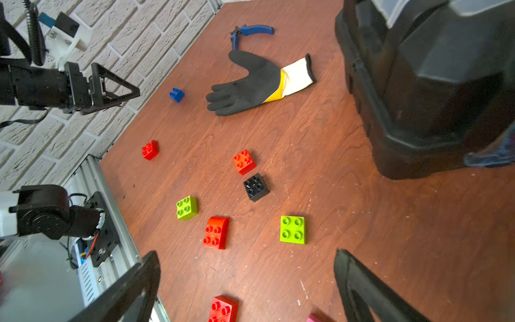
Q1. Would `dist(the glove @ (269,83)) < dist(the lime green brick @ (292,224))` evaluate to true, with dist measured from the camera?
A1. no

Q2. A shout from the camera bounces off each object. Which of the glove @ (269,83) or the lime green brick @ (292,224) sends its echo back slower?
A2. the glove

